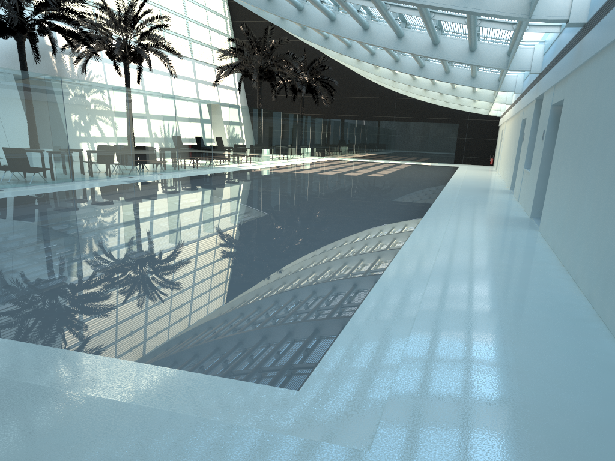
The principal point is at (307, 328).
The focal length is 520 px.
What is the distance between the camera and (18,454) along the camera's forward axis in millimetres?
2494

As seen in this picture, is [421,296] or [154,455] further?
[421,296]

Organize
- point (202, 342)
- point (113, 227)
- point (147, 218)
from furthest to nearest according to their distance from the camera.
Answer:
point (147, 218), point (113, 227), point (202, 342)

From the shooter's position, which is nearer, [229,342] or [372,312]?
[229,342]

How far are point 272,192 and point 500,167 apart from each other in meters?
17.4

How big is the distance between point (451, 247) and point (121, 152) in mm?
12341

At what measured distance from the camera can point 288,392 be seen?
3.30 meters

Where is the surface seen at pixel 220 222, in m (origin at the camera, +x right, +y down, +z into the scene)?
(-1.56, -1.87, 9.32)

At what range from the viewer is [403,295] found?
213 inches

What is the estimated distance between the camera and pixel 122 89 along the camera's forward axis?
52.4 ft

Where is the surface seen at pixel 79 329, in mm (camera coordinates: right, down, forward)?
(-1813, 16, 4165)

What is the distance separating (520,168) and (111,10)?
674 inches

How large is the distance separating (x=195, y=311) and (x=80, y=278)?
1670mm

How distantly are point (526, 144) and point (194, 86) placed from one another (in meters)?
24.7

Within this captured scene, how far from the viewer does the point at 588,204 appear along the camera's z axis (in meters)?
6.01

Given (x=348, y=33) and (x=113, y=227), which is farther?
(x=348, y=33)

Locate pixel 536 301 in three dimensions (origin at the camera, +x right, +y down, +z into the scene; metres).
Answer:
(2.32, -0.27, 5.30)

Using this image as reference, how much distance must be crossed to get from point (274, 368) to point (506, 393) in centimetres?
153

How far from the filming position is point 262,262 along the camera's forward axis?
21.7 ft

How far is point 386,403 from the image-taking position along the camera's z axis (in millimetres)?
3123

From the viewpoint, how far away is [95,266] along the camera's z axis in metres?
6.08

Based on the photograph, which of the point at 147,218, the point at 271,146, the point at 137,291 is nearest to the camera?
the point at 137,291

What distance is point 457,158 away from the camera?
3723cm
